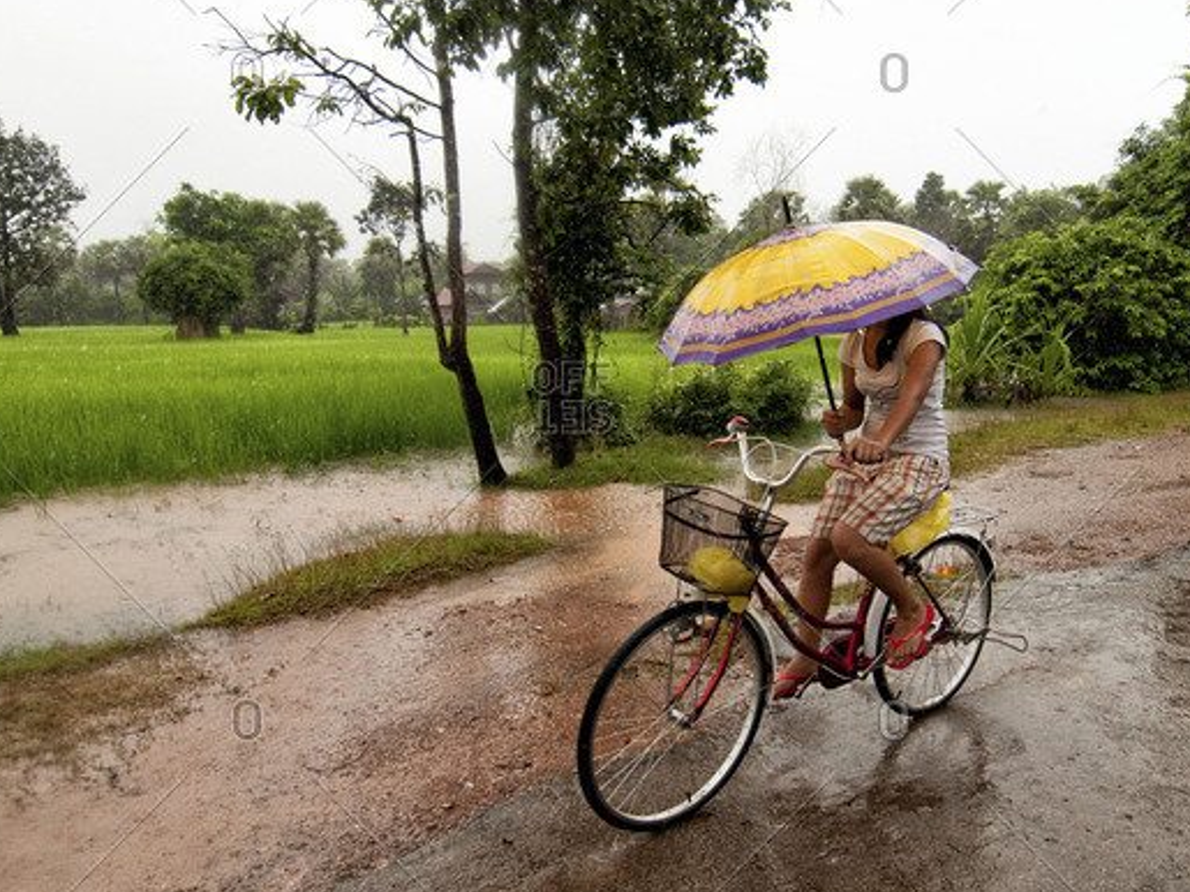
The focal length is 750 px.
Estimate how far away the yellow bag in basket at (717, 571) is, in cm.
228.9
